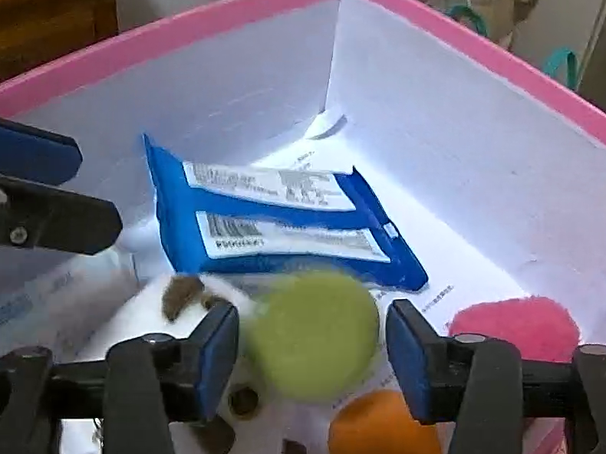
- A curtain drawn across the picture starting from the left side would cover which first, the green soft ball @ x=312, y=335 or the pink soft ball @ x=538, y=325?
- The green soft ball.
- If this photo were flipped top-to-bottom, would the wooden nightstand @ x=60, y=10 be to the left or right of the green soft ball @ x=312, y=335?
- Left.
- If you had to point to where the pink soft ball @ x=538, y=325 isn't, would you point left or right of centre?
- Left.
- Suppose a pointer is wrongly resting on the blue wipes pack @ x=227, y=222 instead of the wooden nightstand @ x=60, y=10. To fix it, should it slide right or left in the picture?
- Left.
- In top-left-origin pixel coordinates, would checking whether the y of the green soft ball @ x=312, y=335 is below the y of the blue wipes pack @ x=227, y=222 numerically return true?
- No.
